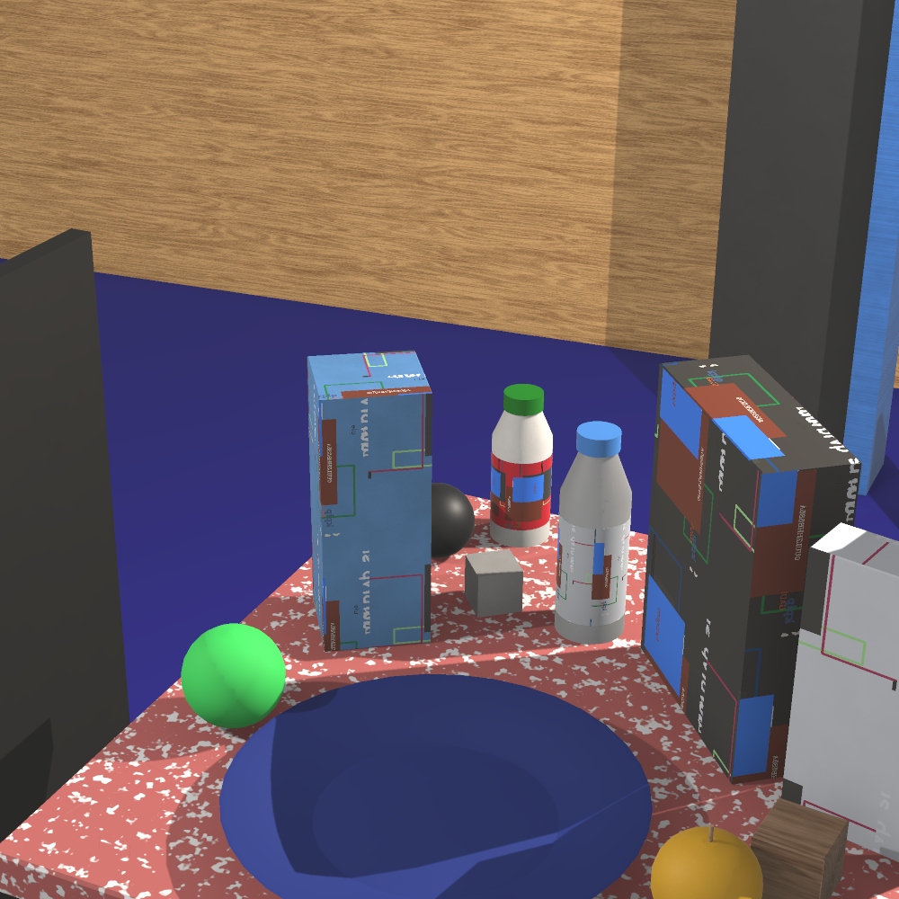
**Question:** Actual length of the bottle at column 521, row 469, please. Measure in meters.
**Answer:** 0.13

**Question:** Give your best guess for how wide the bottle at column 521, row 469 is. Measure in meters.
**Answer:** 0.05

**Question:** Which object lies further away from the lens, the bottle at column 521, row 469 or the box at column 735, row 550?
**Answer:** bottle

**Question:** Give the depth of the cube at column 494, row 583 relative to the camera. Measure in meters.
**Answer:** 1.28

